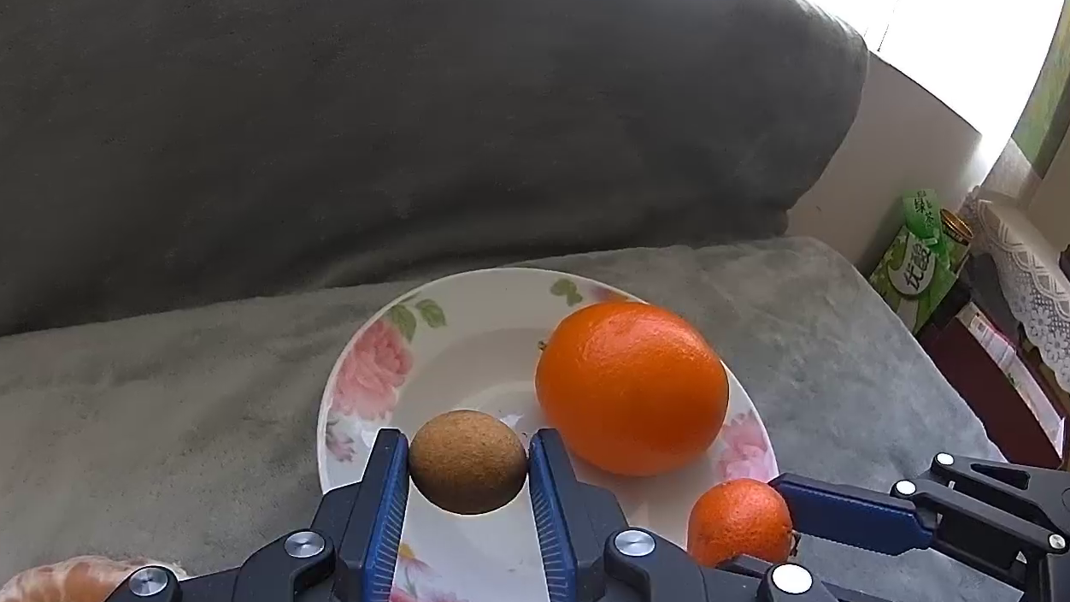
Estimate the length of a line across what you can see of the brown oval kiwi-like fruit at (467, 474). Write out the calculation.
True span ≈ 2.4 cm
Edges: (467, 410), (467, 514)
Apparent span = 514 − 410 = 104 px
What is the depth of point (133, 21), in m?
0.149
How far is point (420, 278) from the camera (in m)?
0.289
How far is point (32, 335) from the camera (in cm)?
19.2
